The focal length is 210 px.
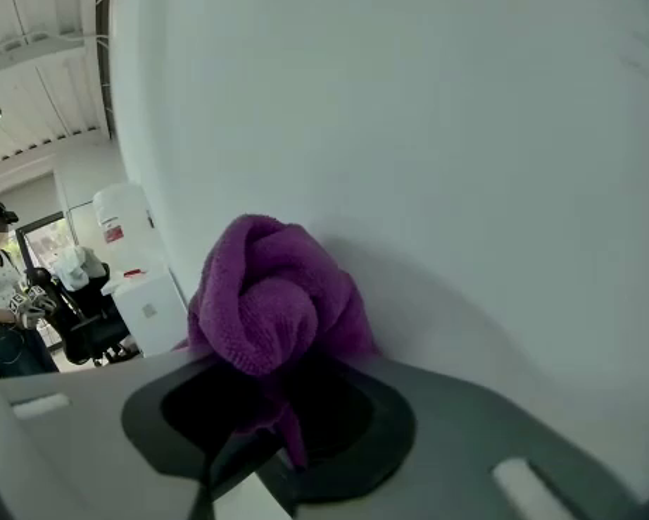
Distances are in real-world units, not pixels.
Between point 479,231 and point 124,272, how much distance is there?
48.17 inches

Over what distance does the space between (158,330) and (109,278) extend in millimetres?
1435

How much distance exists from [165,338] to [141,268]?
1.216 feet

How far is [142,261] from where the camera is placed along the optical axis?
2.553 feet

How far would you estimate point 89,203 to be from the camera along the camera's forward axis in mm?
1784

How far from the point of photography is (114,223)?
2.180 ft

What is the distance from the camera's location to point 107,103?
1.303m

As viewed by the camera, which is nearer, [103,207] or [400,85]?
[400,85]

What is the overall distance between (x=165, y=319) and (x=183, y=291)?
207 mm

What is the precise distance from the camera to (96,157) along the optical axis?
181.8 centimetres

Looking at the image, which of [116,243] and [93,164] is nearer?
[116,243]

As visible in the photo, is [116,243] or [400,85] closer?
[400,85]

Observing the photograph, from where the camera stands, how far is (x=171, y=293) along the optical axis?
82.7 cm

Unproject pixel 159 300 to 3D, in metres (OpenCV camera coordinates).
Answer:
(-0.747, 0.210, 0.798)

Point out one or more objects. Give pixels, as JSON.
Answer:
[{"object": "cloth", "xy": [273, 293]}]

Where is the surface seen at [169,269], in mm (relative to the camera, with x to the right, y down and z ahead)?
(-719, 62, 835)

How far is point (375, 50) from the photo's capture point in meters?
0.059

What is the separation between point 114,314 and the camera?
1.442 m
